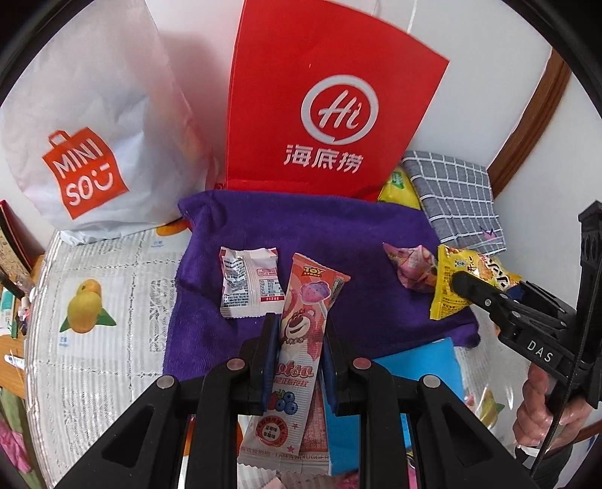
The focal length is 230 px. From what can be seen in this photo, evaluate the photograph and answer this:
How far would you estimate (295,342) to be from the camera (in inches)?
3.92

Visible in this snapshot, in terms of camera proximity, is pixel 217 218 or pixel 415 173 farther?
pixel 415 173

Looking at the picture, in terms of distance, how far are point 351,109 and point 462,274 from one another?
18.9 centimetres

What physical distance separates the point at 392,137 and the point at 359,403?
0.278 meters

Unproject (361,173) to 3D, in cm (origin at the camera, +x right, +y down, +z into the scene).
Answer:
(8.4, -11.4, 27.8)

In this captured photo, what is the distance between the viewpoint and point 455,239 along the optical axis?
12.62 inches

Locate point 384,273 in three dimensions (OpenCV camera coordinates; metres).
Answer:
(0.115, 0.016, 0.288)

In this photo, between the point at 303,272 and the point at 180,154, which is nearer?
the point at 303,272

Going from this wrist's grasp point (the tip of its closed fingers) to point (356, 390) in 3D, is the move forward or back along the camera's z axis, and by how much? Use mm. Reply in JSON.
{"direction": "back", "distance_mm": 64}

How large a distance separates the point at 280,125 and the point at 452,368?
11.58 inches

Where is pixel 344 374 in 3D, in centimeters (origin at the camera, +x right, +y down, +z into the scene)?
(1.6, 3.8, 6.9)

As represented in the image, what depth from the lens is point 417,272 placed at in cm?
25.0

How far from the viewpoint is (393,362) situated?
0.543 ft

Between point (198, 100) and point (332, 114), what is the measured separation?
0.188m

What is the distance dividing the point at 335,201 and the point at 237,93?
7.33 inches

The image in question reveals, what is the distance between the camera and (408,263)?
253 millimetres

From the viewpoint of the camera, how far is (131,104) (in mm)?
114

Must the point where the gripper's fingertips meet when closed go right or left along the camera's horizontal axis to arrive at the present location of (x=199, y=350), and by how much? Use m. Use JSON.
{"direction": "left", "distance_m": 0.075}

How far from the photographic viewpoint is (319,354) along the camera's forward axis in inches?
3.70

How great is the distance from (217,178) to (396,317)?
300 mm

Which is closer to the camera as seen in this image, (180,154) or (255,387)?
(255,387)

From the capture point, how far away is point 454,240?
12.52 inches

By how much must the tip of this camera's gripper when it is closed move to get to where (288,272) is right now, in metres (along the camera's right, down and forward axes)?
(-0.008, -0.023, 0.125)

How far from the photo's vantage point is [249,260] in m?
0.234

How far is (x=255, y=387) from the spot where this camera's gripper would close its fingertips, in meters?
0.065

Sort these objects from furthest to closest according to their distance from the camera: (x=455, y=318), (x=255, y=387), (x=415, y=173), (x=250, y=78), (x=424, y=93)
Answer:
(x=415, y=173)
(x=455, y=318)
(x=424, y=93)
(x=250, y=78)
(x=255, y=387)

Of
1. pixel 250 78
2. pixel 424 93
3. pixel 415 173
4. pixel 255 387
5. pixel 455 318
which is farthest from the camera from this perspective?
pixel 415 173
